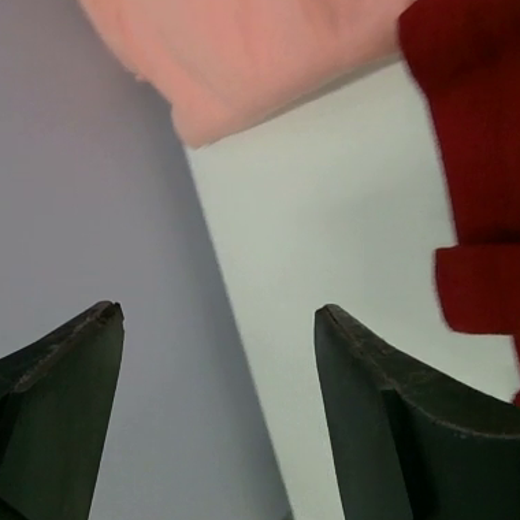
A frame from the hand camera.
Prompt: Tool tip moves 190mm along its heading. Still short of the pink cloth at pixel (238,13) afterwards? Format: JSON
Response: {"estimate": false}

Prompt: Relative to the gripper, how far over to the left or right is the pink cloth at pixel (238,13) (millimeters)? Format: JSON Positive means left.
Response: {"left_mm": -8}

